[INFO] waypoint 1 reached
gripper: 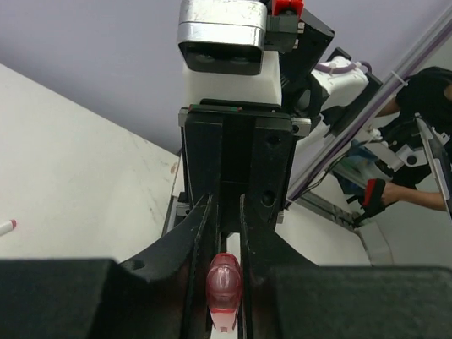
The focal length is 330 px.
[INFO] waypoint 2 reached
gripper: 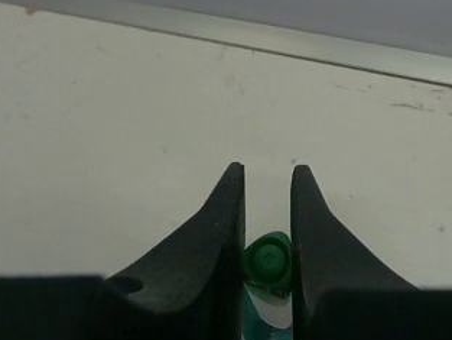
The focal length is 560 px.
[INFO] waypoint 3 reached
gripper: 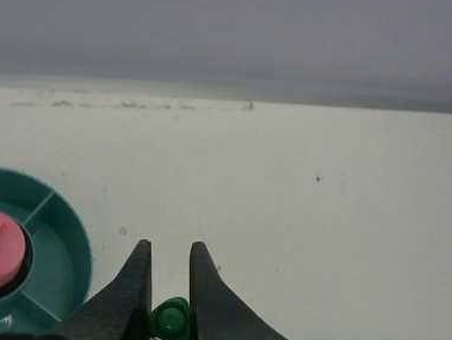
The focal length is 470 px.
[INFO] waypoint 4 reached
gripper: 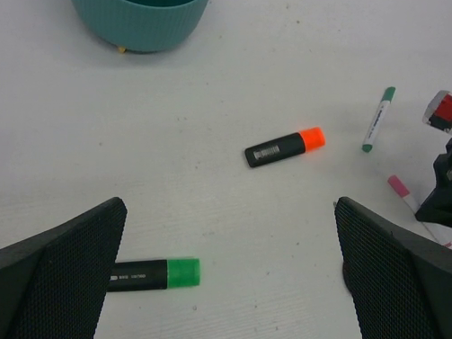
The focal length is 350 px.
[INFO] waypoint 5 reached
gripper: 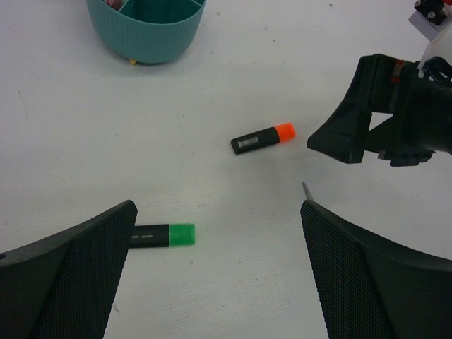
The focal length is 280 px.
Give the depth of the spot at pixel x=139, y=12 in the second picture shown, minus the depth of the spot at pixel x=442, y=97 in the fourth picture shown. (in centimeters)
8.3

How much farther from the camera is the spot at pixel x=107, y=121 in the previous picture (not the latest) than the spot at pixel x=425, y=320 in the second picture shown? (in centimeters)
33.7

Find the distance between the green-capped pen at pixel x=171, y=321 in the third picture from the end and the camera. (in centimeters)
11.1

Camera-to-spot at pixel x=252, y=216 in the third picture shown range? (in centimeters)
53.2

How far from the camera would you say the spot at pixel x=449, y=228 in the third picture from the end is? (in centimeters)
66.8

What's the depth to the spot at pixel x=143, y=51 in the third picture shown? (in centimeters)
51.8

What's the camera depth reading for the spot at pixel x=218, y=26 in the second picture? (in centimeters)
42.3

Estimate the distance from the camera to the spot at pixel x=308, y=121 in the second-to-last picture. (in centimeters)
45.4

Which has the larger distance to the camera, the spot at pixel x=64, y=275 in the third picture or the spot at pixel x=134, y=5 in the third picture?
spot at pixel x=134, y=5 in the third picture

